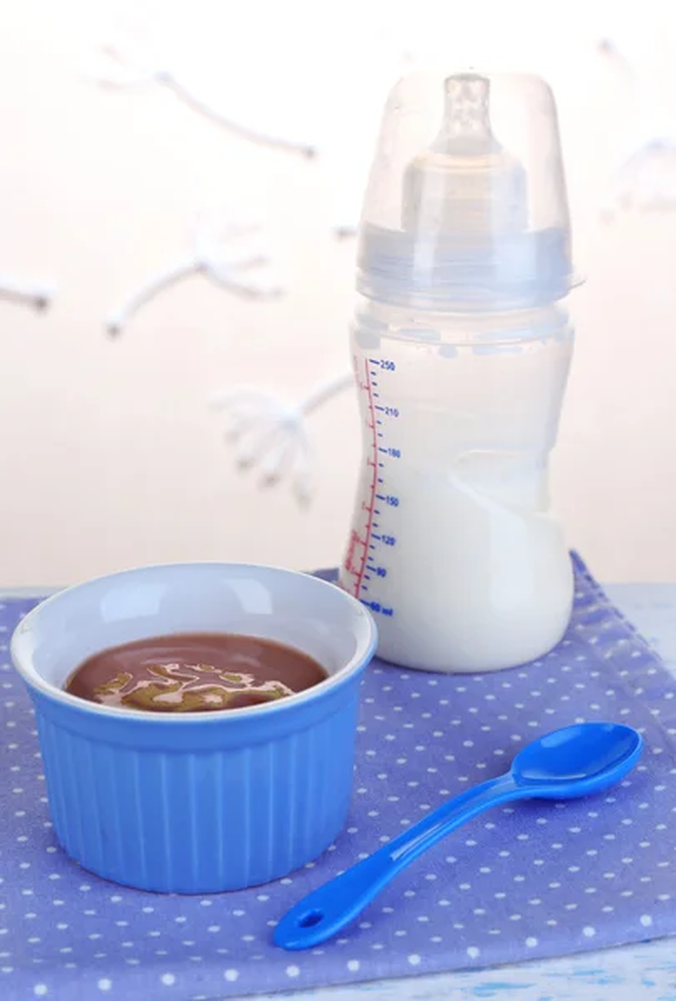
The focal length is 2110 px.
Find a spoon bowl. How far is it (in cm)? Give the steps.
Position in the image: (578, 759)
Edge pixels: (513, 776), (641, 743)
Apparent span = √((641 − 513)² + (776 − 743)²) = 132 px
Actual span ≈ 3.8 cm
Distance = focal length × actual span ÷ apparent span = 2110 × 3.8 ÷ 132 = 60.7 cm
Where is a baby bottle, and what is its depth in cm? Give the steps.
Position in the image: (461, 377)
Edge pixels: (456, 668), (466, 77)
Apparent span = √((466 − 456)² + (668 − 77)²) = 591 px
Actual span ≈ 18.6 cm
Distance = focal length × actual span ÷ apparent span = 2110 × 18.6 ÷ 591 = 66.4 cm
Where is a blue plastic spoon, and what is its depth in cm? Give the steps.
Position in the image: (524, 779)
Edge pixels: (274, 936), (628, 726)
Apparent span = √((628 − 274)² + (936 − 726)²) = 412 px
Actual span ≈ 11.4 cm
Distance = focal length × actual span ÷ apparent span = 2110 × 11.4 ÷ 412 = 58.4 cm
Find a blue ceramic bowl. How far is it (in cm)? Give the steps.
Position in the image: (196, 758)
Edge pixels: (49, 784), (373, 651)
Apparent span = √((373 − 49)² + (784 − 651)²) = 350 px
Actual span ≈ 9.1 cm
Distance = focal length × actual span ÷ apparent span = 2110 × 9.1 ÷ 350 = 54.9 cm
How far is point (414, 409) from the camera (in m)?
0.66
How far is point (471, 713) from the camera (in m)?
0.65
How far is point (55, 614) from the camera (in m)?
0.59
